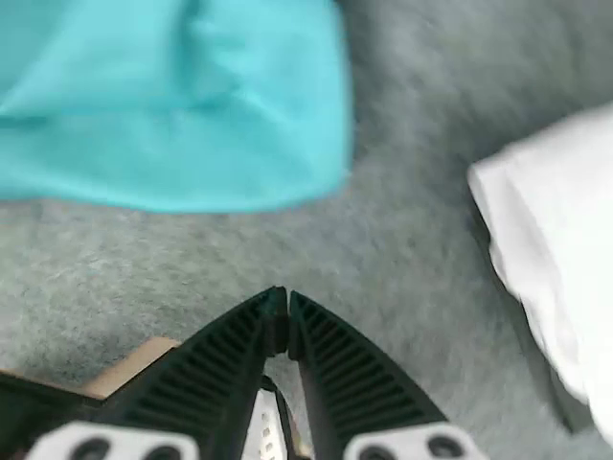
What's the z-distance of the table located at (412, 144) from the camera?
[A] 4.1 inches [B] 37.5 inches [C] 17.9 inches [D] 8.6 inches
[D]
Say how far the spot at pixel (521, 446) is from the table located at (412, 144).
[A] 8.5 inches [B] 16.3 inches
[A]
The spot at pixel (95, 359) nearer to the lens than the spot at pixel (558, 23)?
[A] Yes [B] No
[B]
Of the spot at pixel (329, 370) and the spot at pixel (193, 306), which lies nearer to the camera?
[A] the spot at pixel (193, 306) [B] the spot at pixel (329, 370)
[B]
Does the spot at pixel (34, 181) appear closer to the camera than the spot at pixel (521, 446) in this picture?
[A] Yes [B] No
[A]
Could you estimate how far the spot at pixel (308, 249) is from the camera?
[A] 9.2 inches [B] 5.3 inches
[A]
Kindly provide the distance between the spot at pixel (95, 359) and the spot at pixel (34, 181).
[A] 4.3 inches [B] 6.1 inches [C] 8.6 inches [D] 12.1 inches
[A]
